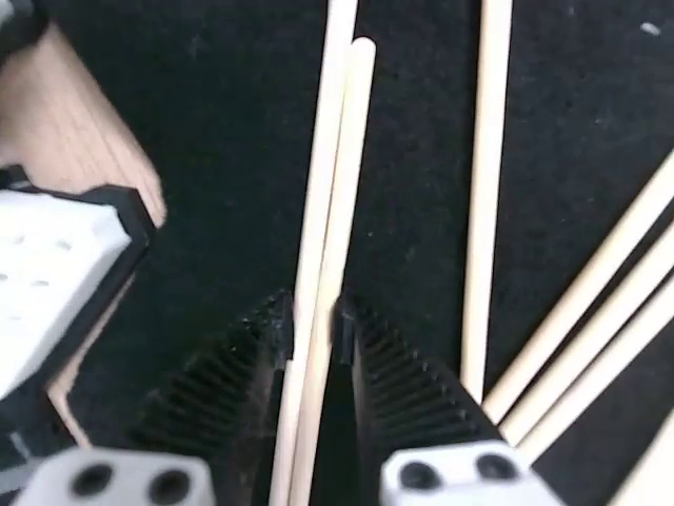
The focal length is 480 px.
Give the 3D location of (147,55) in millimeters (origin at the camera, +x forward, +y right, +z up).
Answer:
(107, -41, 42)

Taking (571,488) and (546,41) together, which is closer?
(546,41)

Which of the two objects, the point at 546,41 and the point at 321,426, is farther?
the point at 321,426

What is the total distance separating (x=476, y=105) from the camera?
0.344 feet

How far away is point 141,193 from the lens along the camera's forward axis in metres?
0.116

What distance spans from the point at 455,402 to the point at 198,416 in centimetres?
4.8

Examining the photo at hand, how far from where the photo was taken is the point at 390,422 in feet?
0.286

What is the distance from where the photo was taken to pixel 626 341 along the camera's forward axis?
0.118 meters

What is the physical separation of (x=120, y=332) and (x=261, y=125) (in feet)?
0.216

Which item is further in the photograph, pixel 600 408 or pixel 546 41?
pixel 600 408

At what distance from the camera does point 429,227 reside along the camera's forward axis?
11.3cm

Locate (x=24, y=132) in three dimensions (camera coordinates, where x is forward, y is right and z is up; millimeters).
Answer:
(113, -72, 27)

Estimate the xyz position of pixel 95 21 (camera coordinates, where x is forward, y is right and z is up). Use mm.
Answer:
(106, -52, 49)

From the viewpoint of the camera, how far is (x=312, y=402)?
0.128 metres

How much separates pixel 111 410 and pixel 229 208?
0.223 feet

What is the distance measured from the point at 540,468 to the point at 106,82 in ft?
0.482

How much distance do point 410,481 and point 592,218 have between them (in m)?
0.073

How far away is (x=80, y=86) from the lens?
110 millimetres

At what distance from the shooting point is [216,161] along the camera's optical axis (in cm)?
11.2

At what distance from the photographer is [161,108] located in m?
0.110

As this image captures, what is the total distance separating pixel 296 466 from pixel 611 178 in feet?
0.357
